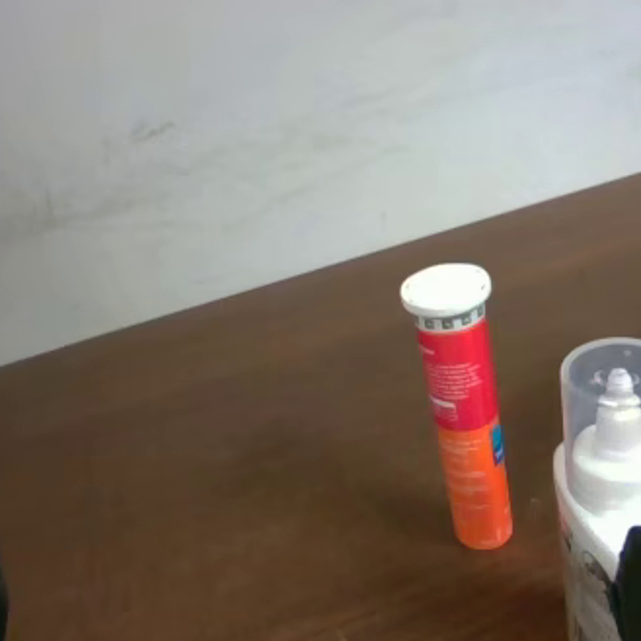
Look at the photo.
**Toward the white bottle at (614, 468), how far does the white cap at (445, 289) need to go in each camera direction: left/right, up/down, forward/back?
[A] left by 1.4 in, up by 2.2 in and back by 2.5 in
[B] right by 1.4 in, up by 2.2 in and back by 2.5 in
[C] right by 1.4 in, down by 2.2 in and back by 2.5 in
[D] left by 1.4 in, down by 2.2 in and back by 2.5 in**
C

**Is the white cap at (445, 289) narrow enough to grasp if the fingers open to 3 in?
[A] Yes
[B] No**
A

